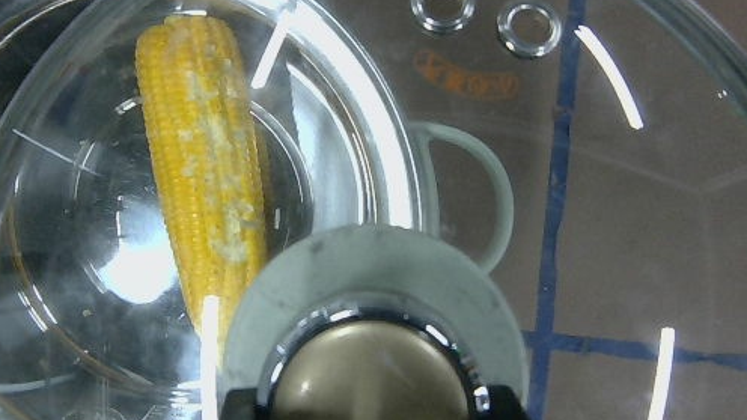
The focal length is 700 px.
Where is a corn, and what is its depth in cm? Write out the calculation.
Pixel: (190, 76)
Edges: (158, 190), (259, 171)
Size in the image = sqrt((259 - 158)^2 + (190 - 171)^2) = 103 px
Actual size ≈ 4.2 cm
Distance = focal length * actual size / size in the image = 700 * 4.2 / 103 = 28.5 cm
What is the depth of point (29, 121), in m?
0.201
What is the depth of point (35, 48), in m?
0.314
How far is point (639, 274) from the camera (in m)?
0.396
